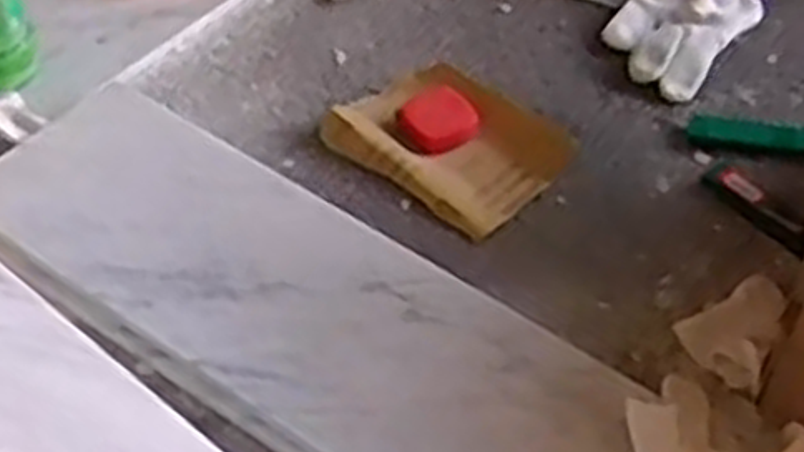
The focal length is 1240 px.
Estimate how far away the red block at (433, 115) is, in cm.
90.8
